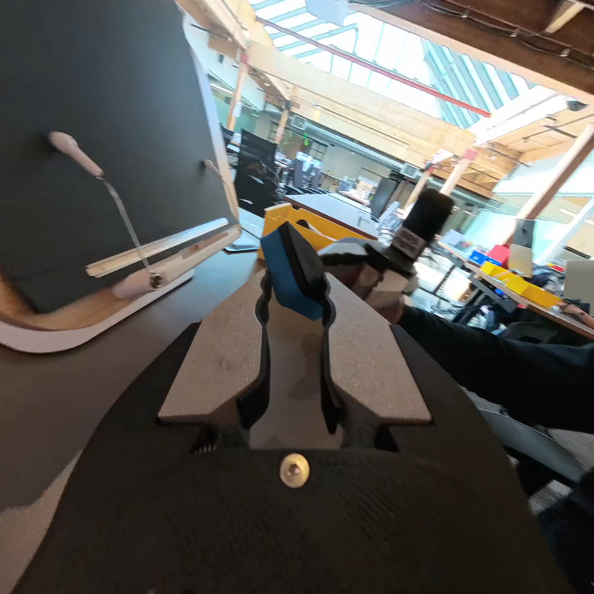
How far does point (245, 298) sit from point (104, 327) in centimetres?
21.0

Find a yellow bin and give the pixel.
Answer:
[308,228]

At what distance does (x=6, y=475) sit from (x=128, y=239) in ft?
0.49

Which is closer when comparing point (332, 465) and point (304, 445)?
point (332, 465)

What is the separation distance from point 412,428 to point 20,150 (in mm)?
202

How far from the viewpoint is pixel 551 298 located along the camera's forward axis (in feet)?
6.13

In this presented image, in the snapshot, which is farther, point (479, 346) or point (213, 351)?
point (479, 346)

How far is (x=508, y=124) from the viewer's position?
15.660 feet

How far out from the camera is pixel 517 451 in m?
0.41

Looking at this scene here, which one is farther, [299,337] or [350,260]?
[299,337]

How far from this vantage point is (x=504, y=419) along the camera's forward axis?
1.525 feet

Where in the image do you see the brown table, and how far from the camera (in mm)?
(80, 369), 199 mm

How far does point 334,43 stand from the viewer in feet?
16.37

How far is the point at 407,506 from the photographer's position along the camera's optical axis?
0.148 feet

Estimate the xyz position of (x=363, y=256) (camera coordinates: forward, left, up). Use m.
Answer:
(0.284, -0.075, 0.046)

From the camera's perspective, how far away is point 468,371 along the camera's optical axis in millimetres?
424

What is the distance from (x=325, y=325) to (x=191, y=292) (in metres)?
0.28

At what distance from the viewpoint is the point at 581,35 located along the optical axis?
9.142ft

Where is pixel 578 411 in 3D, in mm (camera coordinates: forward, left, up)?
(372, -419, -170)
